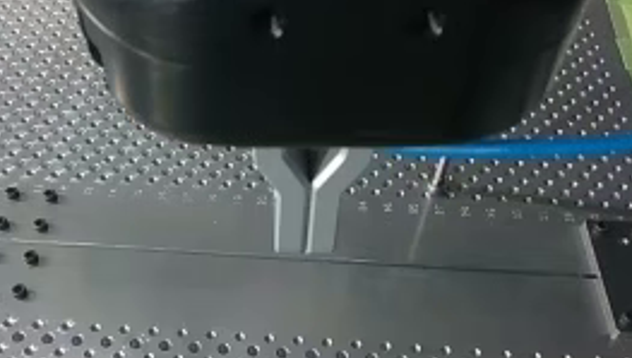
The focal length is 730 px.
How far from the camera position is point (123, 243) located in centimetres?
53.7

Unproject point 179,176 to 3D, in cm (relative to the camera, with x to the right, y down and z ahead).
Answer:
(-11.1, -0.2, 58.8)

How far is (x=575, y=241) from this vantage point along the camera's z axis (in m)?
0.577

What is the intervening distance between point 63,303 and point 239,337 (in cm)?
12.7

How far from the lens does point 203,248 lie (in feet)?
1.776

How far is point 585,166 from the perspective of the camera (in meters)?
0.631

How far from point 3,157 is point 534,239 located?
1.407 feet

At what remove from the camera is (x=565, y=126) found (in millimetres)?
663

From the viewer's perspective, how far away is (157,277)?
520 mm

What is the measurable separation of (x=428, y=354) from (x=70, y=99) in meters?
0.376

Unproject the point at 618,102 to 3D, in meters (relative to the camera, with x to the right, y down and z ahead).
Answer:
(0.270, -0.068, 0.689)

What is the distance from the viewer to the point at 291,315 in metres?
0.509

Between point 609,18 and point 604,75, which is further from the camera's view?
point 609,18

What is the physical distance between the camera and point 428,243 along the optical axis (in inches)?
22.16

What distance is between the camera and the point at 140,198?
56.9 centimetres

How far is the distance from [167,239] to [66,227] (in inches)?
3.09

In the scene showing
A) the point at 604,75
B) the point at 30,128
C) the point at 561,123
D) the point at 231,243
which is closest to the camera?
the point at 231,243

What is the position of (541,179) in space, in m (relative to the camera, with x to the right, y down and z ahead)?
(0.183, 0.001, 0.617)

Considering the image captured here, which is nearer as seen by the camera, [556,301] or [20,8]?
[556,301]

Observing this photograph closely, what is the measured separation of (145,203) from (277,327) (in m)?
0.151

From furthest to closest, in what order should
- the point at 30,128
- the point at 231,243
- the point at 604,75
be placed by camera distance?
the point at 604,75 > the point at 30,128 > the point at 231,243

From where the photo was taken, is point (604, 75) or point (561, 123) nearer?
point (561, 123)

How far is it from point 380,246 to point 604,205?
187mm
